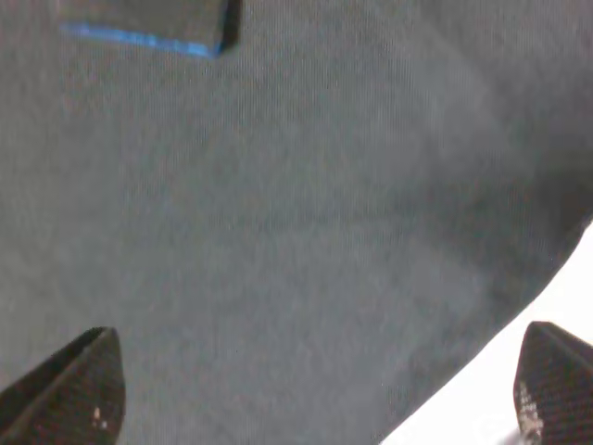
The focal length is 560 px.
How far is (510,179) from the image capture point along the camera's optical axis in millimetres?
417

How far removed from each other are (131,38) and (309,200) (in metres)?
0.170

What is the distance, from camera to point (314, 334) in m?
0.416

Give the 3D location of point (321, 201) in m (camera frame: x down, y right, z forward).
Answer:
(-0.013, 0.020, 0.414)

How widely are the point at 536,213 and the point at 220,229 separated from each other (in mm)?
233

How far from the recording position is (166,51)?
1.337 ft

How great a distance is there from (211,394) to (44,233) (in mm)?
168

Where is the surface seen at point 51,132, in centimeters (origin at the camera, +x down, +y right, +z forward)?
(-6.3, -17.5, 40.7)

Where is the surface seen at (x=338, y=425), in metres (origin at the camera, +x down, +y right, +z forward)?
(0.152, 0.032, 0.418)

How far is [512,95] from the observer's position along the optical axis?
16.35 inches

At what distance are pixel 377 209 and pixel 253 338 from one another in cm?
13.2

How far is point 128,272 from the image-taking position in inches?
16.18

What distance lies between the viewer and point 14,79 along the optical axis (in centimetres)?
40.6

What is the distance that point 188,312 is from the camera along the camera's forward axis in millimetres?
413

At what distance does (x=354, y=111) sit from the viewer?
0.413m

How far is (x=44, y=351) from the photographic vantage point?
0.410 m

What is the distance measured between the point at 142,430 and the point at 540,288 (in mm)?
310

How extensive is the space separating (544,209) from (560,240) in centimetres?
2.6
